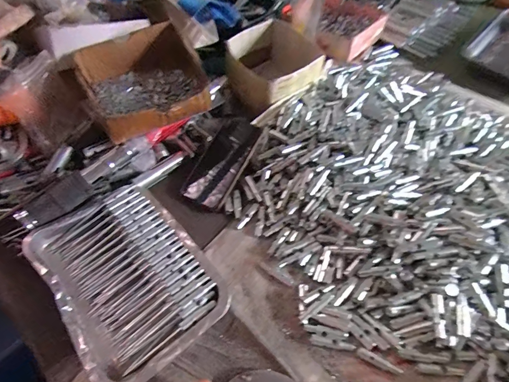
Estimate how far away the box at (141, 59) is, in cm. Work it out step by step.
Endpoints: (84, 106), (201, 64)
True span ≈ 19.6 cm
Span in pixels = √((201 − 84)² + (106 − 64)²) = 124 px
Focal length ≈ 330 px
Distance from the camera = focal length × true span / span in pixels = 330 × 19.6 / 124 = 52.2 cm
